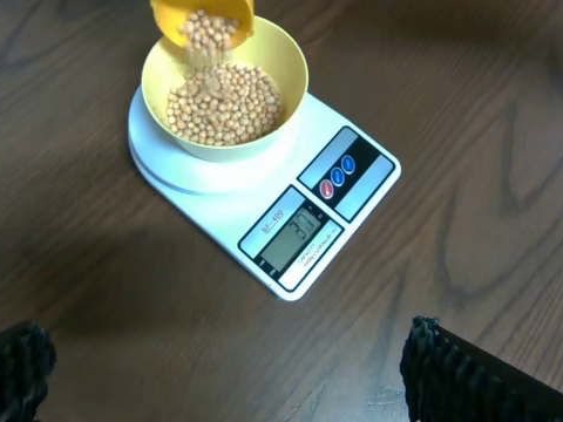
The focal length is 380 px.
(1) The gripper tips — how far from the pale yellow bowl near x=270, y=50?
Solution: 10.2 in
(2) How far does the scale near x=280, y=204 sit to either side of the jaws?
Solution: right by 1.6 in
(3) After going 4.3 in forward, am I still short of the scale? Yes or no?
Solution: yes
